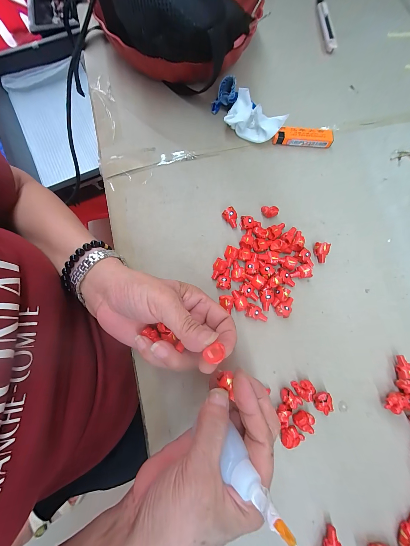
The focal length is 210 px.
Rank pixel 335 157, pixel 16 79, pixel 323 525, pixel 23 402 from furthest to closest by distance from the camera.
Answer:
pixel 16 79 > pixel 335 157 > pixel 323 525 > pixel 23 402

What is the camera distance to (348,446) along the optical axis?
219 mm

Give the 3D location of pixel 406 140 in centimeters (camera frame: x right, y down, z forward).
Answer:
(29.8, -19.6, 30.8)

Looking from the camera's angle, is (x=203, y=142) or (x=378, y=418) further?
(x=203, y=142)

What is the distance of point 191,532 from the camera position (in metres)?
0.124

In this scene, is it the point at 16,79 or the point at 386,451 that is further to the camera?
the point at 16,79

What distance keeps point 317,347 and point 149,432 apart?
214mm

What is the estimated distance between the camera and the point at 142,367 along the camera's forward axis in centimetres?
24.3

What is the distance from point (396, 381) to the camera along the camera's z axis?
0.234m

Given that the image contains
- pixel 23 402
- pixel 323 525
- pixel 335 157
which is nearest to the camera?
pixel 23 402

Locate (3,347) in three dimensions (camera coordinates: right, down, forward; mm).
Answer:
(-141, 52, 146)

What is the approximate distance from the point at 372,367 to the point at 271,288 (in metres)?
0.147

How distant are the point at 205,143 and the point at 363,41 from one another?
33.6 centimetres

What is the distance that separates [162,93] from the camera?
315mm

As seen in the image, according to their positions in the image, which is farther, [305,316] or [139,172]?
[139,172]

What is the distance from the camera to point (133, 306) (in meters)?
0.171

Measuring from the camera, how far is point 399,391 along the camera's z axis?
231mm

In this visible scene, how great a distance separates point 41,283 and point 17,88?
29.33 inches

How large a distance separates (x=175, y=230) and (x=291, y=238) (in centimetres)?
14.5

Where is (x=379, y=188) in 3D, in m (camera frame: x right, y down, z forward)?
(0.245, -0.119, 0.293)

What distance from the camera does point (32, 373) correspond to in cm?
16.8

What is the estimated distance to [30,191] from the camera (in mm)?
254

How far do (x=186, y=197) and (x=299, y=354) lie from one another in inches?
9.38
